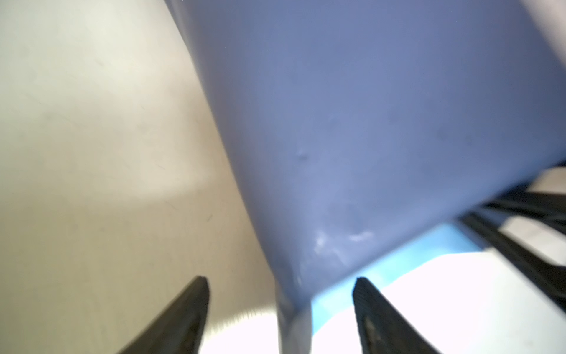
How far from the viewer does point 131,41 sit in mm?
124

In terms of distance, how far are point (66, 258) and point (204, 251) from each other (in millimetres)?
74

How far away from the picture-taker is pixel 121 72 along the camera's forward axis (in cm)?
12.2

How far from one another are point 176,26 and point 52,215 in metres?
0.130

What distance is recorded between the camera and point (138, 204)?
120 mm

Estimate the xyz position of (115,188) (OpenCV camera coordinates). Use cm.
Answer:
(-10.0, 0.6, 11.8)

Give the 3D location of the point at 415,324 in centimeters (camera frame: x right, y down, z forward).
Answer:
(10.8, 11.1, 15.8)

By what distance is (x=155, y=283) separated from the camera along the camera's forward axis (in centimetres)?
12.0

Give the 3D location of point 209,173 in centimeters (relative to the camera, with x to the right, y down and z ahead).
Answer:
(-4.8, -0.2, 13.0)

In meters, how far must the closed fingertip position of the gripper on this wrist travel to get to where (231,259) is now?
0.048

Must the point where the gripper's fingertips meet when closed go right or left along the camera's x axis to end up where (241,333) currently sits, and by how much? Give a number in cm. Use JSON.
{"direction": "left", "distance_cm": 2.6}

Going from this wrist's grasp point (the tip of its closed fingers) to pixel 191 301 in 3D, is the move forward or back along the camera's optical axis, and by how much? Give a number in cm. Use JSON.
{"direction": "back", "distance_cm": 1.8}

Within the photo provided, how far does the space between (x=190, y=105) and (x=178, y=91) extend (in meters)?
0.011

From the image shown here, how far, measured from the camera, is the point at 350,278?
0.124 meters

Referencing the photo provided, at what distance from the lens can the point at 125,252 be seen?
117 millimetres

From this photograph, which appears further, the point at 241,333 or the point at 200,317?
the point at 241,333

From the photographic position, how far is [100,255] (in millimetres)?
115

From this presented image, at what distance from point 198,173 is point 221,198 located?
0.84 inches

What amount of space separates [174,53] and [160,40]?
0.037 feet

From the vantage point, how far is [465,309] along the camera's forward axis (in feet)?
0.557

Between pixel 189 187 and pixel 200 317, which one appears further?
pixel 189 187

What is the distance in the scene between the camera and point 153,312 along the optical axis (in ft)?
0.390

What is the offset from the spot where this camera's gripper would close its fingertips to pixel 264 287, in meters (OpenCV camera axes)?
(-0.011, 0.019, 0.039)

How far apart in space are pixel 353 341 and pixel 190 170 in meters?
0.164
